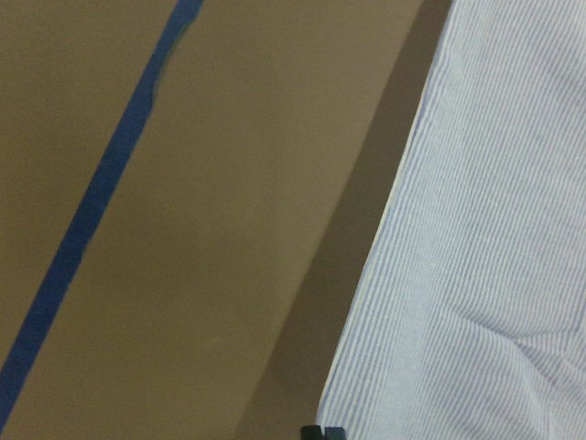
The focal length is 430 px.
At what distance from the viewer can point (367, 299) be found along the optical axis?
0.17 meters

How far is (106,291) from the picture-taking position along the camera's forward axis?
0.17m

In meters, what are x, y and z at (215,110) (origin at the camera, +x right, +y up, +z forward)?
(-0.034, 0.048, 0.184)

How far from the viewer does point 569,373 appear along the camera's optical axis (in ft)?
0.69

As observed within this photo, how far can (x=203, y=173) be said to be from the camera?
18.2 centimetres

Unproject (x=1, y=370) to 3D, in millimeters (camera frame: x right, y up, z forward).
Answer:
(-112, -57, 163)

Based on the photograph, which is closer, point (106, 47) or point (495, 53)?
point (106, 47)

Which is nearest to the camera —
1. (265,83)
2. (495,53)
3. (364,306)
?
(364,306)

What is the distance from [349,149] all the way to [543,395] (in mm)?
152

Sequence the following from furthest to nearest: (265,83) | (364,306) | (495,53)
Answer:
(495,53), (265,83), (364,306)

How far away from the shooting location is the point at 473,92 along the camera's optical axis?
0.21 meters

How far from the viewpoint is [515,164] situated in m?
0.21

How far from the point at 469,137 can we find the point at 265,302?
12.5 cm

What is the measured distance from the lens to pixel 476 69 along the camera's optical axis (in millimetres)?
208

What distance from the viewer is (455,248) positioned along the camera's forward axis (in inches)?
7.95

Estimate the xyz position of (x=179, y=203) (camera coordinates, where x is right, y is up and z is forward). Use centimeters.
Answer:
(-4.8, 0.8, 17.9)

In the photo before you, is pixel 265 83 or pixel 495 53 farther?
pixel 495 53

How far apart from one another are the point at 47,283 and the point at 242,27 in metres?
0.13

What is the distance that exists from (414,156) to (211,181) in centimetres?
9.2

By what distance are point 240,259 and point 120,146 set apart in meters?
0.07

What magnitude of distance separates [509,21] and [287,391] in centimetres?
20.9

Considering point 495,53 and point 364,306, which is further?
point 495,53

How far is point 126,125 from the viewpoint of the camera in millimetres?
176
